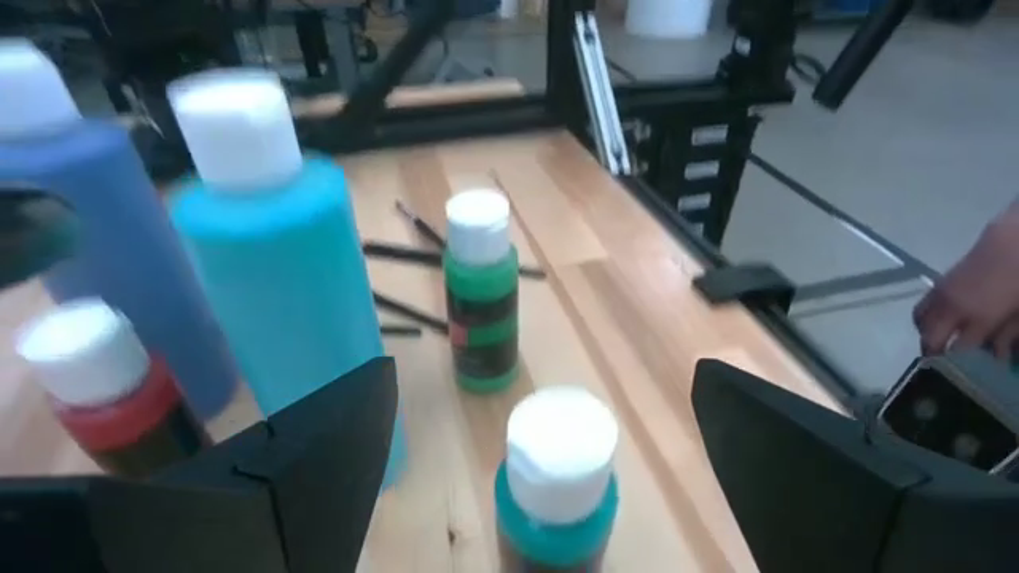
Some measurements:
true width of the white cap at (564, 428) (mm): 25
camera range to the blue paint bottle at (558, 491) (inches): 5
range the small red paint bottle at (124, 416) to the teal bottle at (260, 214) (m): 0.09
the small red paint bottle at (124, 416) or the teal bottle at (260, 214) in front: teal bottle
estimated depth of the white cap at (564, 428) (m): 0.13
